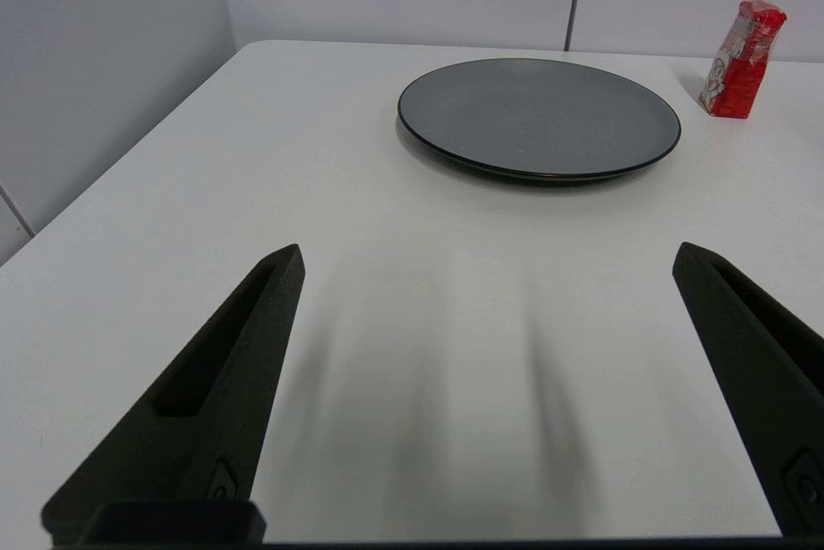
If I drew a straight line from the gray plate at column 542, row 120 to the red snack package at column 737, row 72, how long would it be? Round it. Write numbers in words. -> Eighteen centimetres
